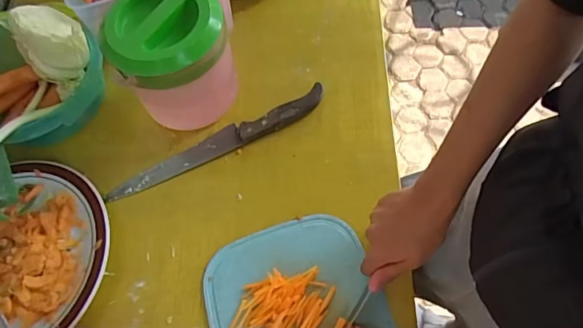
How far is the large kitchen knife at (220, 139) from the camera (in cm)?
59.7
